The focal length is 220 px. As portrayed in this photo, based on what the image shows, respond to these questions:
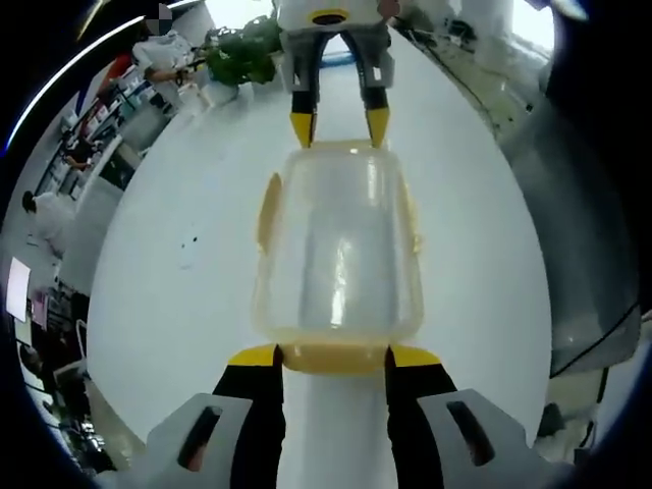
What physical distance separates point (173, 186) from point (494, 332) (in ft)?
2.321

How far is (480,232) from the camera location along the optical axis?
257mm

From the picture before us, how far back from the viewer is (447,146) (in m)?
0.330

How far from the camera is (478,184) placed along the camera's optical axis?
0.944 ft

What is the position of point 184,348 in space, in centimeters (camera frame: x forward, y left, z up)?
(25.9, 23.8, -16.9)

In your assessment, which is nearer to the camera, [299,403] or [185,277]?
[299,403]

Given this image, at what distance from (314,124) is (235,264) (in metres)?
0.226

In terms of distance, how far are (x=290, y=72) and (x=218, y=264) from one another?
0.935 feet

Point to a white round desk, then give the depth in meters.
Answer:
(172,305), 0.294 meters

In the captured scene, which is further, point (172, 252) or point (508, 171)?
point (172, 252)

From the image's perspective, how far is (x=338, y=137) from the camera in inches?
14.93

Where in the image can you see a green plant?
(239,51)

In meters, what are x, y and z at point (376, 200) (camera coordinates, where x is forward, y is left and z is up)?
(0.228, -0.048, 0.048)

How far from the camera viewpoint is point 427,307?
23.4 cm

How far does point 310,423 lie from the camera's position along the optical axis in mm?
197

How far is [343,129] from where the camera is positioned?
1.271 feet

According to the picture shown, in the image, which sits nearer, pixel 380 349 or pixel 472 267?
pixel 380 349

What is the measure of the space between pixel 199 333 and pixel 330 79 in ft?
2.317

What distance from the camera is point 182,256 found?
0.331 metres
